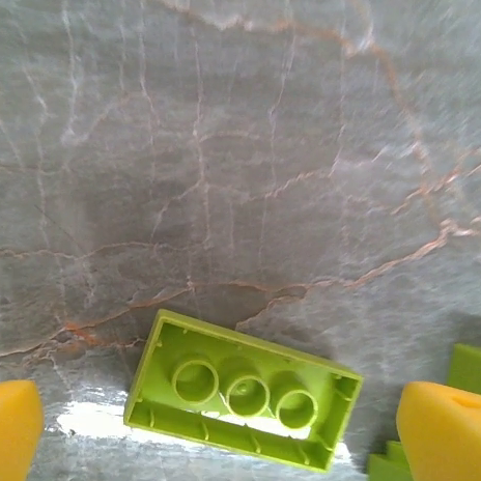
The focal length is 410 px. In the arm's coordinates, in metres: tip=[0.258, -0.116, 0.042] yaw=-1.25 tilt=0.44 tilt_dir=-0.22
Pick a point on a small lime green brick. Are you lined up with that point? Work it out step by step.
Small lime green brick: pixel (215, 386)
Spot straight below the gripper: (198, 362)
Gap right in the picture ≈ 0.004 m
Gap up in the picture ≈ -0.007 m
Picture right, in the arm's axes = (cos(yaw), sin(yaw)) = (cos(-1.25), sin(-1.25)) = (0.315, -0.949)
Picture up, in the arm's axes = (-sin(yaw), cos(yaw)) = (0.949, 0.315)
Move = gap right · picture right + gap up · picture up = 0.004 · (0.315, -0.949) + (-0.007) · (0.949, 0.315) = (-0.005, -0.006) m
Target = tip + move = (0.258, -0.116) + (-0.005, -0.006) = (0.253, -0.122) m
Distance to move = √((-0.005)² + (-0.006)²) = 0.008 m
Lined up (within 0.02 m)? 0.008 < 0.02, so yes
